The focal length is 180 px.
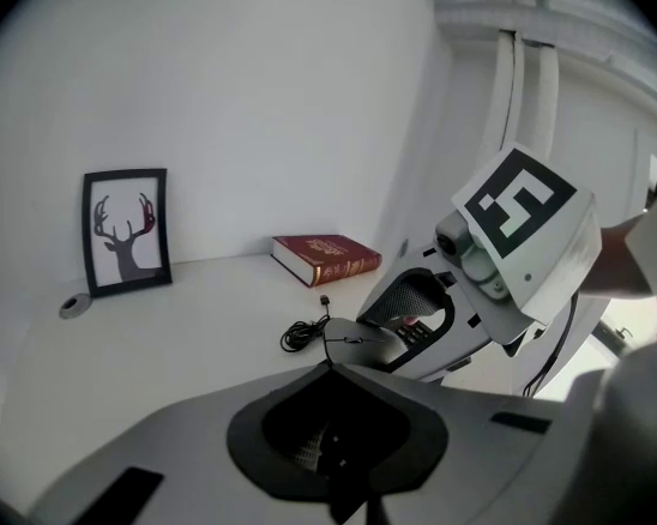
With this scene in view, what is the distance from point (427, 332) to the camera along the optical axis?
28.6cm

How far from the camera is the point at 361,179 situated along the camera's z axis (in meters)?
0.579

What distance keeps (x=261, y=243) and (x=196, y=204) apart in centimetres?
18.2

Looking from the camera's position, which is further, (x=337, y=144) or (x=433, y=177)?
(x=433, y=177)

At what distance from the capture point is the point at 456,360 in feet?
0.306

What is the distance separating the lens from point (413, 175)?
0.791 meters

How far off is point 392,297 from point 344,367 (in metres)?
0.097

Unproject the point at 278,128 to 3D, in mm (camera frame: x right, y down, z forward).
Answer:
(-106, -292, 338)

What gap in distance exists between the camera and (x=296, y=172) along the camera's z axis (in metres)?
0.419

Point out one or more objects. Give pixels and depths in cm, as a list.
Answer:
- mouse [353, 341]: 14.3 cm

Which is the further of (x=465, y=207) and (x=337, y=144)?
(x=337, y=144)

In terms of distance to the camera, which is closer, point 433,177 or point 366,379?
point 366,379

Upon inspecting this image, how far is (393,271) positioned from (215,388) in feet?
0.721

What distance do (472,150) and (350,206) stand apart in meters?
0.711

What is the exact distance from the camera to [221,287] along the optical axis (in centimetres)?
29.2

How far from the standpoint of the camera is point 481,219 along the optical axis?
0.090 m

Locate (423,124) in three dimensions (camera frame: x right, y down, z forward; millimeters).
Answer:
(433, -636, 664)

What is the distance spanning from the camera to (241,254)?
16.35 inches
